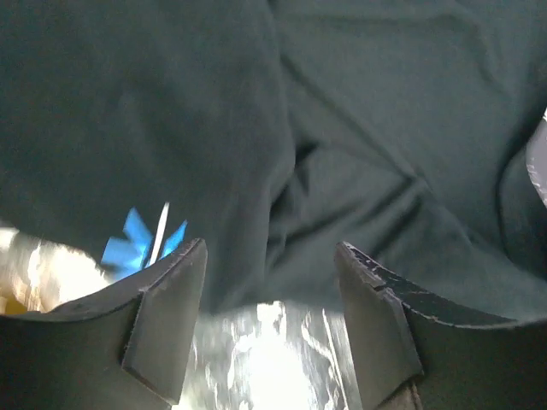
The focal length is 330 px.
(1) Can you tell how far the surface at (327, 214) is from the camera?
(1) 35.9 in
(2) 16.7 in
(3) 24.5 in
(4) 11.3 in
Solution: (4) 11.3 in
(2) From the camera's viewpoint, is the surface at (114, 256) closer in than the surface at (349, 274)?
(1) Yes
(2) No
Solution: (2) No
(3) How far away does the surface at (324, 153) sit from the point where this was shot?
(1) 10.7 in
(2) 5.9 in
Solution: (1) 10.7 in
(4) Work out which of the surface at (451, 253) and the surface at (338, 140) is closer to the camera.
(1) the surface at (338, 140)
(2) the surface at (451, 253)
Solution: (1) the surface at (338, 140)
